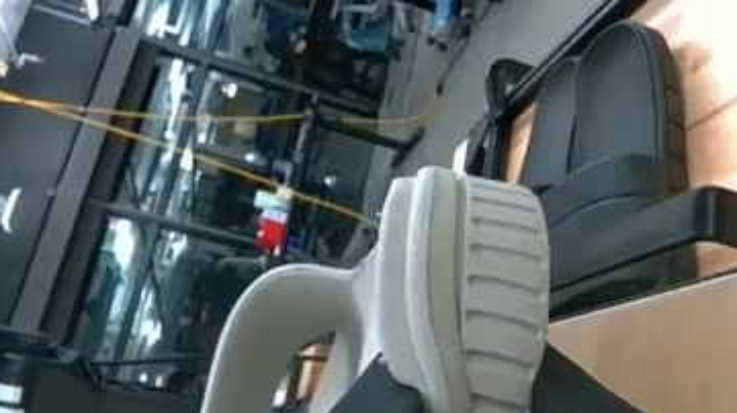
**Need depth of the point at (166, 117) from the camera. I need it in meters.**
4.905 m.

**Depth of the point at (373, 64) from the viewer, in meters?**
5.453 m.

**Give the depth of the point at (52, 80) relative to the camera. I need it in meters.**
4.823 m.

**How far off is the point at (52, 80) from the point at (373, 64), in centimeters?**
234.3 cm.

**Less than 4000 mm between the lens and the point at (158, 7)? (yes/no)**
No.

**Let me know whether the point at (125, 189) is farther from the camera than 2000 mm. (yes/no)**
Yes.

